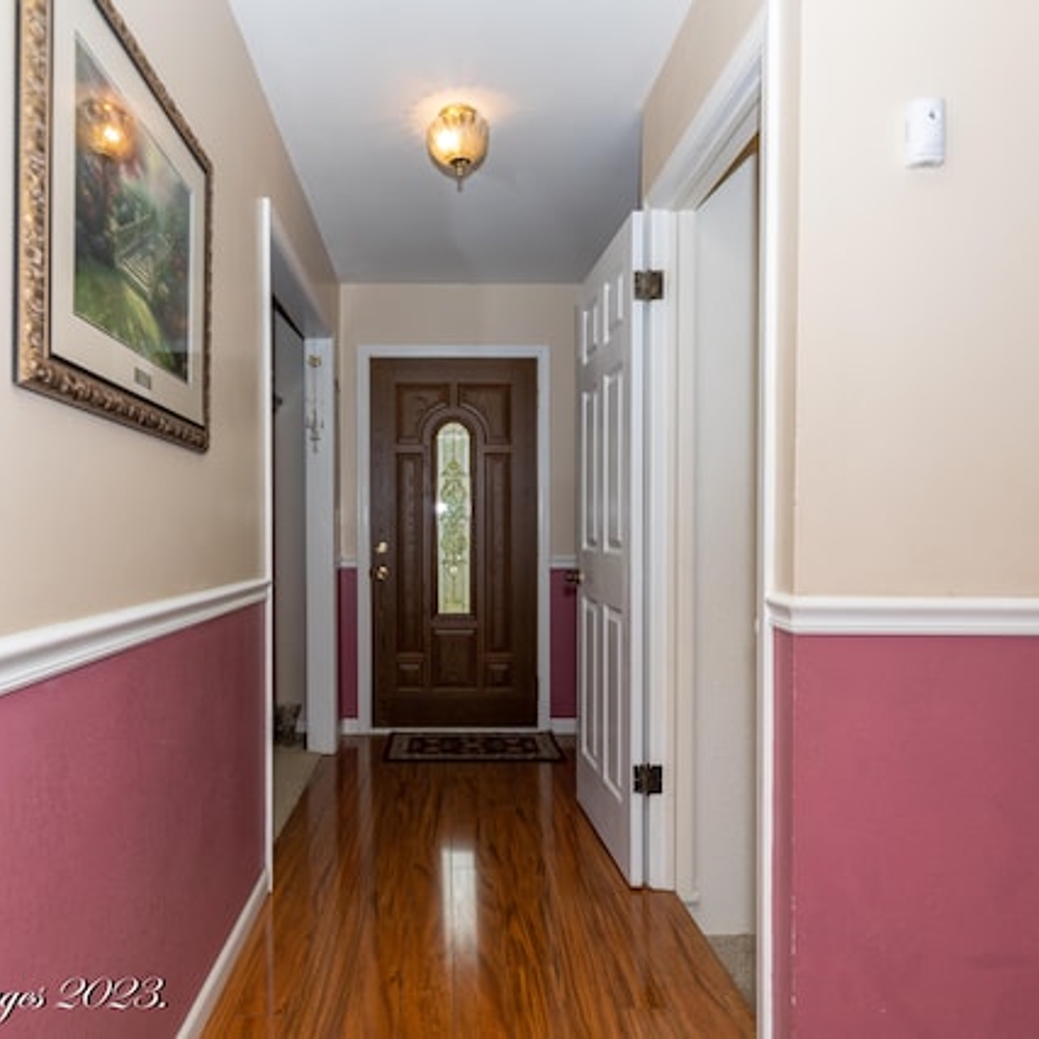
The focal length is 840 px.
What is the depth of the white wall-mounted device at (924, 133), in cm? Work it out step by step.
Edge pixels: (924, 97), (924, 168)
True size: about 11.3 cm
Size in pixels = 168 - 97 = 71 px
Distance = focal length * true size / size in pixels = 840 * 11.3 / 71 = 133.7 cm
